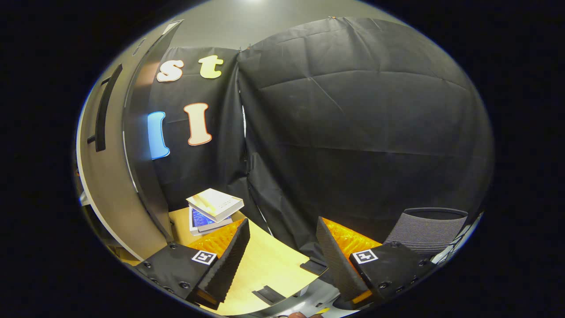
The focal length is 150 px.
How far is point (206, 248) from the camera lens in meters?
0.07

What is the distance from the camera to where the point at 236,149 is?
94.9cm

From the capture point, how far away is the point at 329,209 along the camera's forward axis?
66.3 cm

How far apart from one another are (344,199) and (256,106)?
77.8 centimetres

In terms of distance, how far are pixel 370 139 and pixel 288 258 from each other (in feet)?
1.87

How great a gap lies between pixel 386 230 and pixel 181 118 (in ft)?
4.33

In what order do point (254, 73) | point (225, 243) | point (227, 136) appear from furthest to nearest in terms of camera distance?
point (227, 136) > point (254, 73) > point (225, 243)

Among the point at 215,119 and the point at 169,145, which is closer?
the point at 169,145

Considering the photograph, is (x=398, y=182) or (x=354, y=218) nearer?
(x=398, y=182)

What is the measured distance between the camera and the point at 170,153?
24.15 inches

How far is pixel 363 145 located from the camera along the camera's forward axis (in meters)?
0.47

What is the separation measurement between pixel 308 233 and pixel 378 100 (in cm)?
100.5

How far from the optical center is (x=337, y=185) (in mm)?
593

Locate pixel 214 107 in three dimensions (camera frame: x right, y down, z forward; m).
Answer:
(-0.468, -0.426, 0.810)

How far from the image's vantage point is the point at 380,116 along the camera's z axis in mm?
396

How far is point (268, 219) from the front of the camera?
987mm

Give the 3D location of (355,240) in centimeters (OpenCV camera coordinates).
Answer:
(5.9, 7.1, 8.5)
